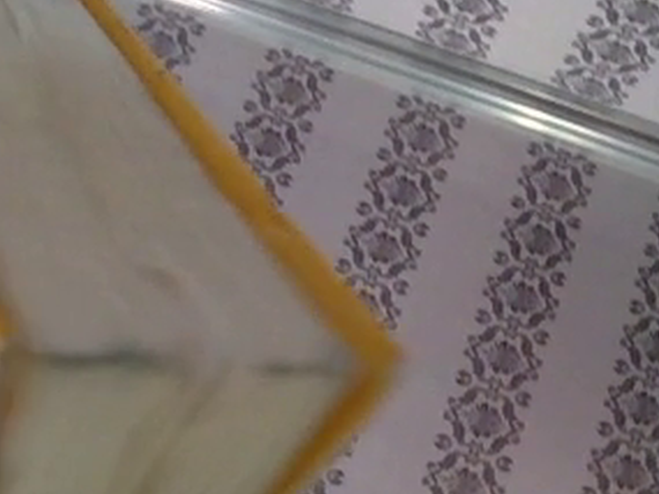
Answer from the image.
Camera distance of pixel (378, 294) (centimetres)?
82.6 centimetres from the camera.
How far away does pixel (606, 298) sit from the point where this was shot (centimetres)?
84.3 centimetres.
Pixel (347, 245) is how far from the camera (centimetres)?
Roughly 83.8 centimetres from the viewpoint.
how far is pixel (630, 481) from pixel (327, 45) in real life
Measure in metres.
Roughly 0.489 metres.
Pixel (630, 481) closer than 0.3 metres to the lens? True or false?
False.
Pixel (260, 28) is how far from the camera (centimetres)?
That's 89.4 centimetres.
